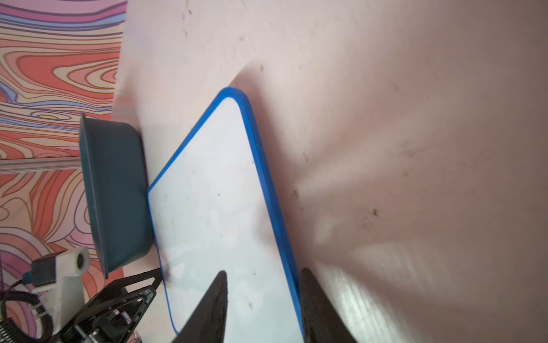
How far past the fingertips, in the pointing direction, is the blue-rimmed whiteboard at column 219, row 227? -> 5.9 centimeters
Left/right offset of the blue-rimmed whiteboard with respect to the end effector? -> Left 3.8 centimeters
